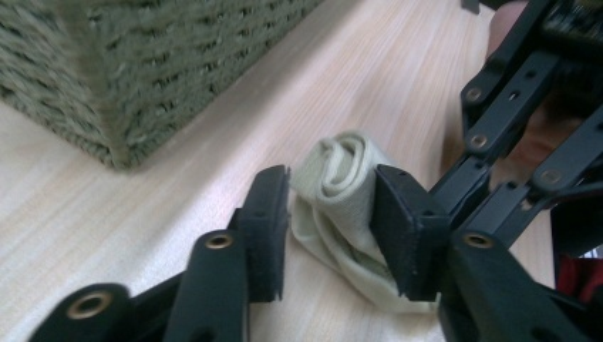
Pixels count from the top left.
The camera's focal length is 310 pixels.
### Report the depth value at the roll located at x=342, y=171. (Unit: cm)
9.9 centimeters.

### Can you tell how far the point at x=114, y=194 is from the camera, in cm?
12.2 centimeters.

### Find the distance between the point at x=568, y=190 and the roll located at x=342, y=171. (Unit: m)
0.075 meters.

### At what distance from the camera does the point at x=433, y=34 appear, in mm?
270 millimeters.

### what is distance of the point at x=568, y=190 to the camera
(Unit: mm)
101 millimeters.

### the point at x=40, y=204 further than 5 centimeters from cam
Yep.

